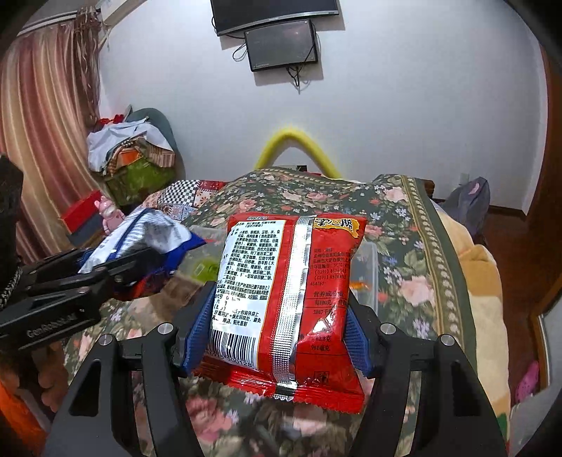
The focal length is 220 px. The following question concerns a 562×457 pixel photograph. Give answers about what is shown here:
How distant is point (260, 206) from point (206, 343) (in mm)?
375

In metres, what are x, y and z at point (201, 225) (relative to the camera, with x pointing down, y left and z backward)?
(-0.018, 0.157, -0.449)

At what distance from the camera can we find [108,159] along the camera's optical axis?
109.3cm

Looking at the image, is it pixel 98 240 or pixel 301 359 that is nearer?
pixel 301 359

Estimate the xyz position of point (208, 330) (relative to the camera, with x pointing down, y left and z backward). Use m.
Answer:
(0.045, 0.031, -0.091)

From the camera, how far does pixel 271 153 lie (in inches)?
54.66

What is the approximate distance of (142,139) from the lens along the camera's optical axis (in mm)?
1208

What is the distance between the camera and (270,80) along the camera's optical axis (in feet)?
3.54

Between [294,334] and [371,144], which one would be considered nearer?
[294,334]

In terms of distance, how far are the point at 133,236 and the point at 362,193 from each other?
482 mm

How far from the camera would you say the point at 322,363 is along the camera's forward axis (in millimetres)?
78

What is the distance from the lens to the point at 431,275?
0.25 m

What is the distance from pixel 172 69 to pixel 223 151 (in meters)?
0.79

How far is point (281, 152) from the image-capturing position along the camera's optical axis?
4.523 ft

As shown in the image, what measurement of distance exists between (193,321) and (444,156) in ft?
5.26

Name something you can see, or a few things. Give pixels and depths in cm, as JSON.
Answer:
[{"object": "red snack packet", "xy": [281, 299], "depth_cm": 9.5}]

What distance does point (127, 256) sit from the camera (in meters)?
0.12

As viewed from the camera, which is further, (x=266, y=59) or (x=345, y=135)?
(x=345, y=135)
